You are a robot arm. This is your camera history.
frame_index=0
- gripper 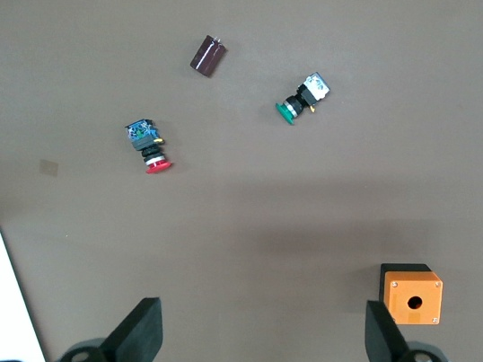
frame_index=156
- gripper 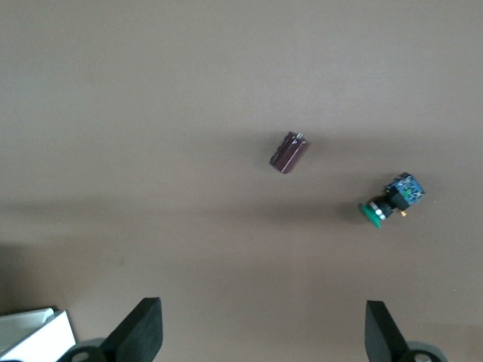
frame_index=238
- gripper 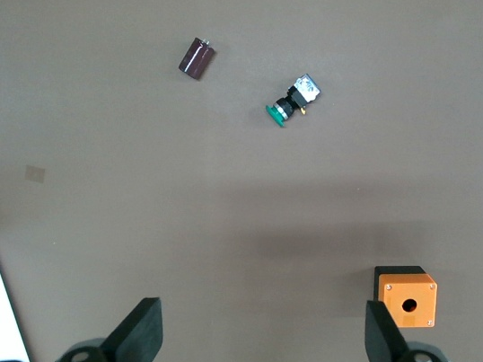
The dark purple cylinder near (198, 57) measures 33 mm across.
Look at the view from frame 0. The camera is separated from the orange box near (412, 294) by 514 mm.
